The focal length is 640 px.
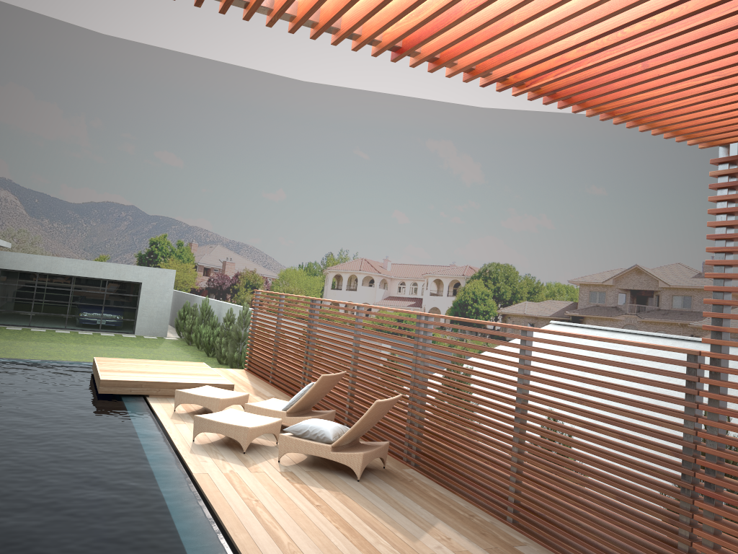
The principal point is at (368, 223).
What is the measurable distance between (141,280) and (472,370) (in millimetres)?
22079

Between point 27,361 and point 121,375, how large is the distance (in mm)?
3169

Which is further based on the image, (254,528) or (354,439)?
(354,439)

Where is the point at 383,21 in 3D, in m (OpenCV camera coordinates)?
(0.06, -0.92, 2.89)

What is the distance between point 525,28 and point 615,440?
30.9 ft

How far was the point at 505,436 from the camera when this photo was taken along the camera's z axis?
19.5ft

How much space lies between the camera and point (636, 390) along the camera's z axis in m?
4.59

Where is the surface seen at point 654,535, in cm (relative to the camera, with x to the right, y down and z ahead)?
(195, 213, 436)

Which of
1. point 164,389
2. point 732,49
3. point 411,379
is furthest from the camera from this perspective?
point 164,389

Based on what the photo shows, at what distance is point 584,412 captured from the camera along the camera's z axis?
5.03 metres

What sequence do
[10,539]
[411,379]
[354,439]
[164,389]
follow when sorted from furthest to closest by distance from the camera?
[164,389], [411,379], [354,439], [10,539]

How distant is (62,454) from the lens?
6344mm

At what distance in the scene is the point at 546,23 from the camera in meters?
2.71

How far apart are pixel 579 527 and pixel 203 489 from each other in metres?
3.20

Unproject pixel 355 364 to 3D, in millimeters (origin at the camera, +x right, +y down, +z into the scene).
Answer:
(-189, 1999, 9029)

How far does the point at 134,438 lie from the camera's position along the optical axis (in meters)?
7.20

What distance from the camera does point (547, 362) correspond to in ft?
17.9

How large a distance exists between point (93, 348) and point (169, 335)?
6.93m

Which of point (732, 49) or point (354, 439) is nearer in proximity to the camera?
point (732, 49)

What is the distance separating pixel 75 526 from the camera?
462 cm

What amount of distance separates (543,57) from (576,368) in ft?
9.78

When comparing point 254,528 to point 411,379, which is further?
point 411,379

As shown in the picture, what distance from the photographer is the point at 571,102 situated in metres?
3.65
